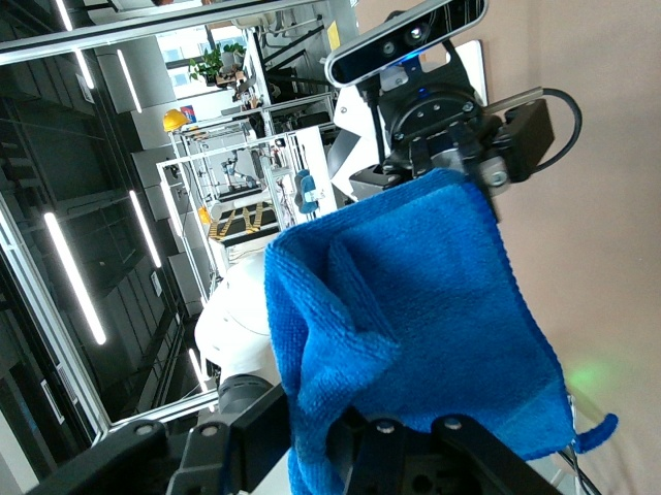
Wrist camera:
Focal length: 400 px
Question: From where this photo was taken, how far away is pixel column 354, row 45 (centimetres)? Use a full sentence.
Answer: The distance between the camera and pixel column 354, row 45 comes out to 26.6 centimeters.

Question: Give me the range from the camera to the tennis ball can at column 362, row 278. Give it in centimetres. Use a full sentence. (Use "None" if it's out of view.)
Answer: None

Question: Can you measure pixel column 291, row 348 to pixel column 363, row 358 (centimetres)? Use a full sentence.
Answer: In the real scene, pixel column 291, row 348 and pixel column 363, row 358 are separated by 2.9 centimeters, point to point.

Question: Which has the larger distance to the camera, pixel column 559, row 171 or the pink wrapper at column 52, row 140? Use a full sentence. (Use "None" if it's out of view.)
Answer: None

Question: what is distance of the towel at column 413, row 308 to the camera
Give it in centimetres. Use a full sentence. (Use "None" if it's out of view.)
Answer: By my estimate, the towel at column 413, row 308 is 14.2 centimeters from the camera.

